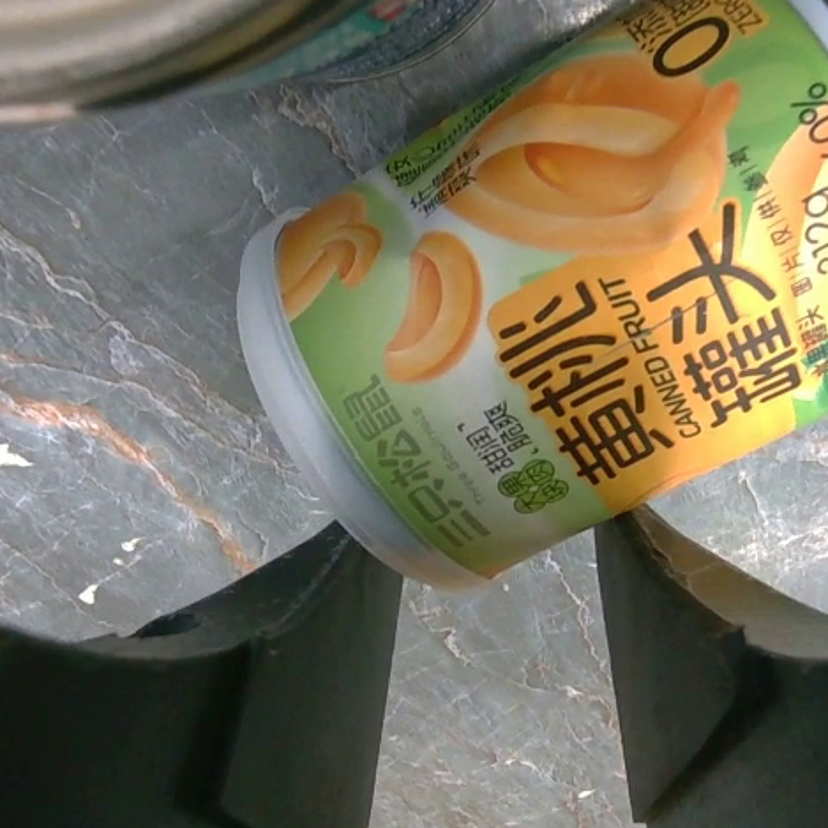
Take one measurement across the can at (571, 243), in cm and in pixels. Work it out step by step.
True span: about 6.1 cm
Opposite edges: (496, 89), (686, 478)
Span in the image = sqrt((686 - 496)^2 + (478 - 89)^2) = 433 px
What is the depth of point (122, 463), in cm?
18.0
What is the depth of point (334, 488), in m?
0.097
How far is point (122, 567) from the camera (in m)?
0.196
